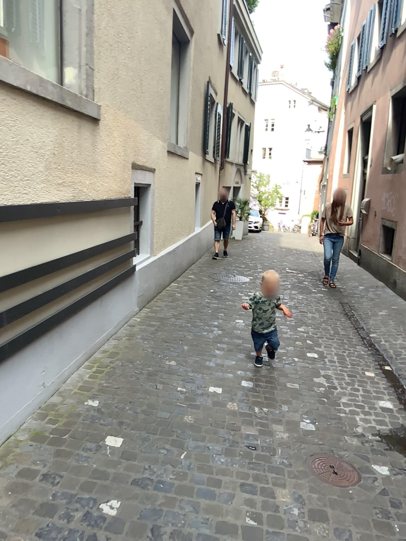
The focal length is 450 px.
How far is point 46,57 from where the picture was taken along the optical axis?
3.33 m

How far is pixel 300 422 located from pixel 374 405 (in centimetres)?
72

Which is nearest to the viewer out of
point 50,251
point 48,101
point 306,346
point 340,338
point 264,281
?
point 48,101

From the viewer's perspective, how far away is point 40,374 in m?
2.72

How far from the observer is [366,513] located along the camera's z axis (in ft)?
7.15

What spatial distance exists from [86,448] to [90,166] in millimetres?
2029

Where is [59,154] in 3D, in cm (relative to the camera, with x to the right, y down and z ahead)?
(-92, -71, 289)

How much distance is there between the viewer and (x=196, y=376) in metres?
3.53

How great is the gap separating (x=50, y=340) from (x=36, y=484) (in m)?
0.98

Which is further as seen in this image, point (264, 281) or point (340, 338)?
point (340, 338)

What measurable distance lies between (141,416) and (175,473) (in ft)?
1.93

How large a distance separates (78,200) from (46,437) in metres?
1.61

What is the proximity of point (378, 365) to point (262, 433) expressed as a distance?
1.82 meters

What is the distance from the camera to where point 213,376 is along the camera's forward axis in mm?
3566

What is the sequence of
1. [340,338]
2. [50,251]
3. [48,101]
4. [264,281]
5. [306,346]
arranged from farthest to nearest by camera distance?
[340,338]
[306,346]
[264,281]
[50,251]
[48,101]

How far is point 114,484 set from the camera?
7.06ft

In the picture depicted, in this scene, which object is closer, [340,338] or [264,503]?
[264,503]

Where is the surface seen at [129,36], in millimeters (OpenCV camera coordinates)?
(-678, -2120, 4164)

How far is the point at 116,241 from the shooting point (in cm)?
417

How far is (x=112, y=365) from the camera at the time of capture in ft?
11.6

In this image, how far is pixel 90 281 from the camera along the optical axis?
11.7 ft

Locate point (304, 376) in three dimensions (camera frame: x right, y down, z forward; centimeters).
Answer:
(86, 94, 377)

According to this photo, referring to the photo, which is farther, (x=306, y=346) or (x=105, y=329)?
(x=306, y=346)
